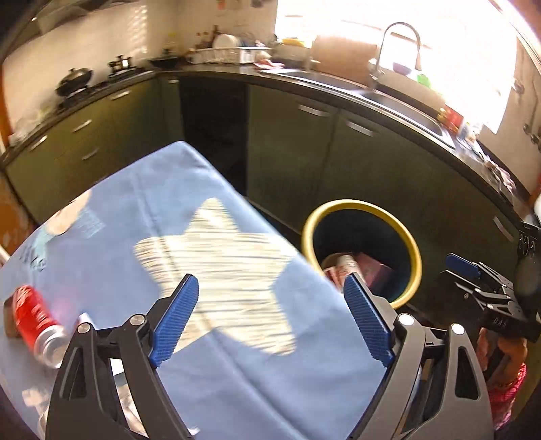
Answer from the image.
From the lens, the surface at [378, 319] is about 7.0 centimetres away.
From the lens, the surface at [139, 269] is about 22.0 centimetres away.
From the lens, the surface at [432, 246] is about 59.8 centimetres away.
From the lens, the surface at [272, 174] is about 96.6 centimetres away.
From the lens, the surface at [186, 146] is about 36.8 centimetres away.
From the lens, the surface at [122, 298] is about 19.2 centimetres away.
